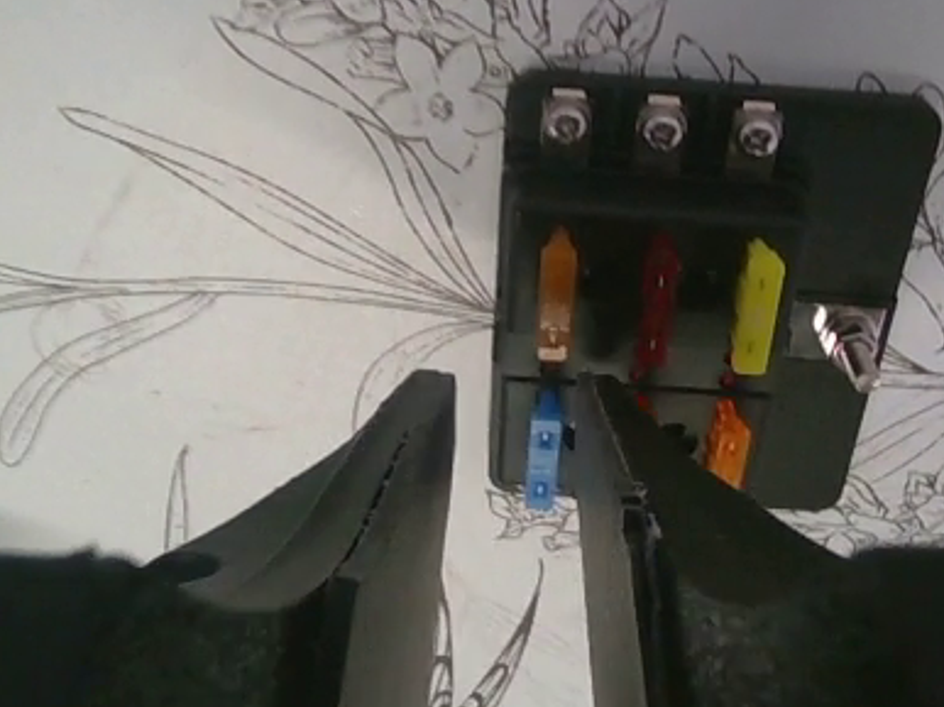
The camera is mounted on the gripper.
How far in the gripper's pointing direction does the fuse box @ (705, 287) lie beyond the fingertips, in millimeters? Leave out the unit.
14
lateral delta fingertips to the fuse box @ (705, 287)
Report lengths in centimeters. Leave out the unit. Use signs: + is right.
+3.3
